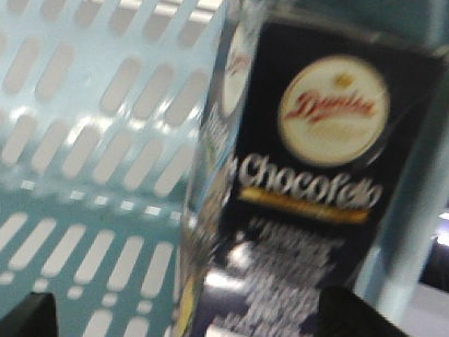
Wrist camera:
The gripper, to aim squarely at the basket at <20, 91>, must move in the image up.
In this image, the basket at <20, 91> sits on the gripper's left.
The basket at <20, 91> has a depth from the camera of 0.28 meters.
